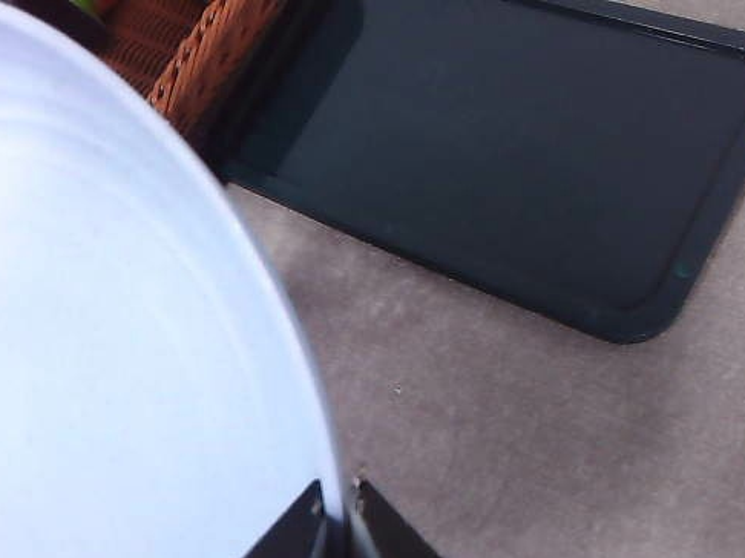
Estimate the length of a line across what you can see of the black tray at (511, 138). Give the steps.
Physical span ≈ 26.6 cm
Edges: (282, 25), (733, 208)
Span in pixels = √((733 - 282)² + (208 - 25)²) = 487 px
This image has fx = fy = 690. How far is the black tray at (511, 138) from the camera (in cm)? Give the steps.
Depth = focal length · physical span / span in pixels = 690 · 26.6 / 487 = 37.7 cm
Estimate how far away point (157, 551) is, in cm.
16.7
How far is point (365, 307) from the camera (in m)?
0.350
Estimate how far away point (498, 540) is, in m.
0.303
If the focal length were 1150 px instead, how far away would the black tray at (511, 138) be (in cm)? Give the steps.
Depth = focal length · physical span / span in pixels = 1150 · 26.6 / 487 = 62.8 cm
